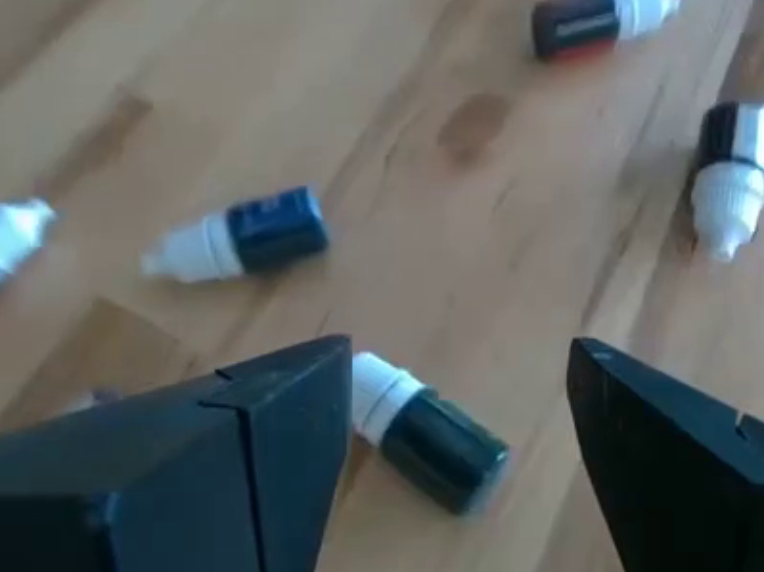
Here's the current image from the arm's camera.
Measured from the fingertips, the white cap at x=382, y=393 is 39 mm away.
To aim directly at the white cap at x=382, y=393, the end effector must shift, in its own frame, down.
